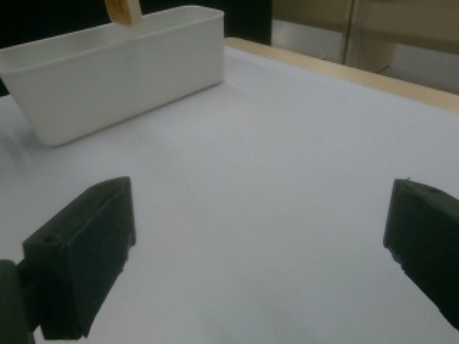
Judging from the image, the white bin is about 257 mm long.
Measured from the camera, the white bin is 340 mm away.
